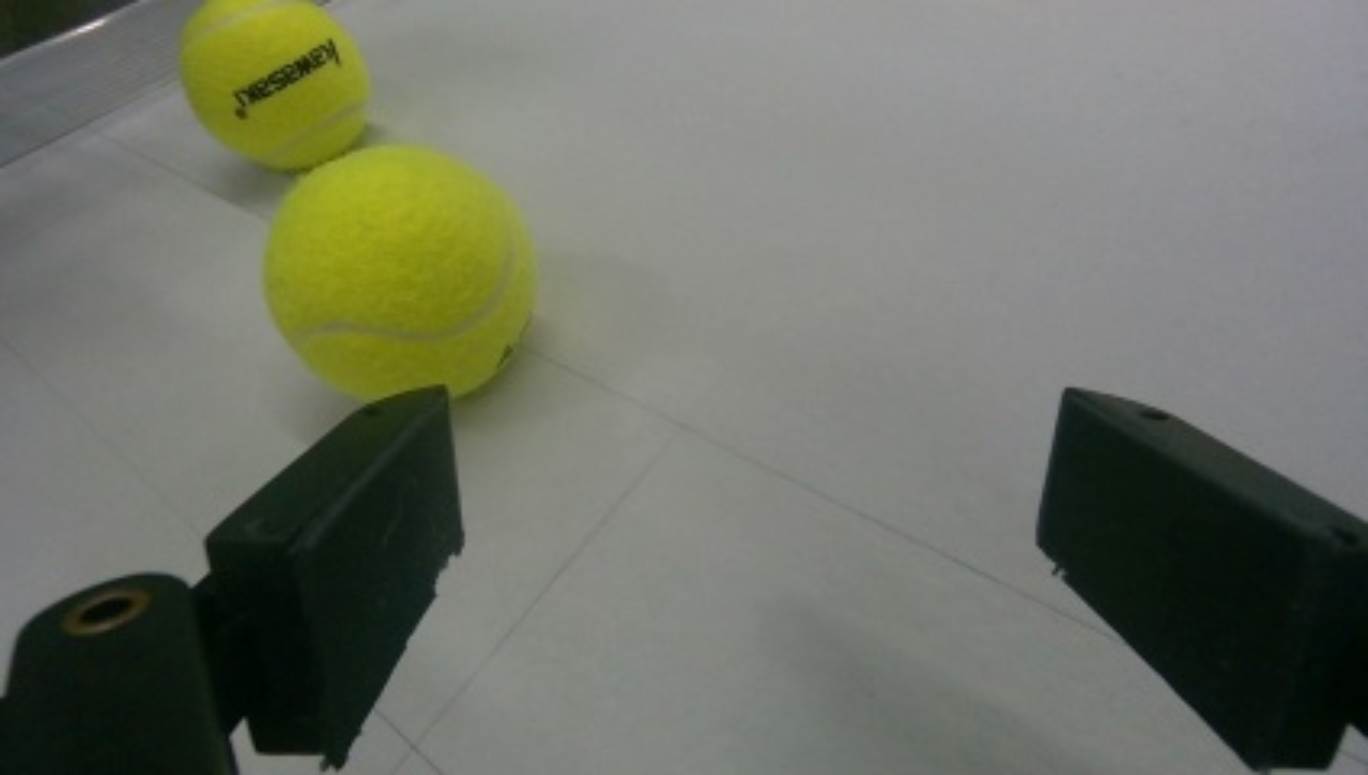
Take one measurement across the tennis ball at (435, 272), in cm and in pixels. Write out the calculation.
True size ≈ 6.2 cm
Edge pixels: (266, 272), (533, 272)
Size in the image = 533 - 266 = 267 px
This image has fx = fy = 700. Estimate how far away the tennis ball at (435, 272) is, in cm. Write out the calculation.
Distance from the camera = focal length × true size / size in the image = 700 × 6.2 / 267 = 16.3 cm
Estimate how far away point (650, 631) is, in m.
0.150
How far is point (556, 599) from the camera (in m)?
0.157
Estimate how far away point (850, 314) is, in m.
0.200
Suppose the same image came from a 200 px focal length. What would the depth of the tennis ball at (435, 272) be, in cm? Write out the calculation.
Distance from the camera = focal length × true size / size in the image = 200 × 6.2 / 267 = 4.6 cm
